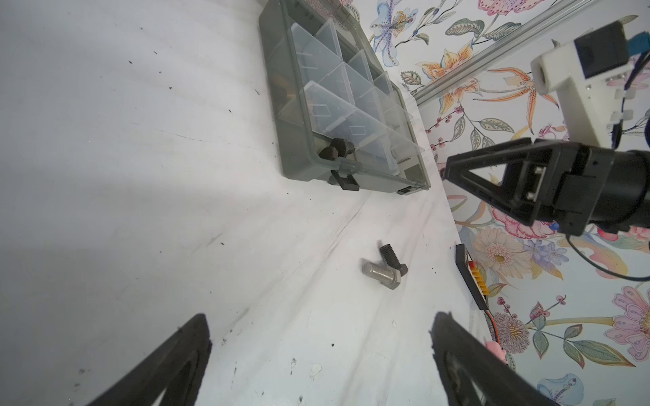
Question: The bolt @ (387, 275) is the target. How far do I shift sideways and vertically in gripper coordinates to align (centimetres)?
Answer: Right: 8.1 cm, then down: 11.3 cm

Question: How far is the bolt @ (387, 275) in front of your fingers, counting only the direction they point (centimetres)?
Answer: 14.3 cm

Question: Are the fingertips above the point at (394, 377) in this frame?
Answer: Yes

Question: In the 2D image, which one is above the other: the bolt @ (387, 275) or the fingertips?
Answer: The bolt @ (387, 275)

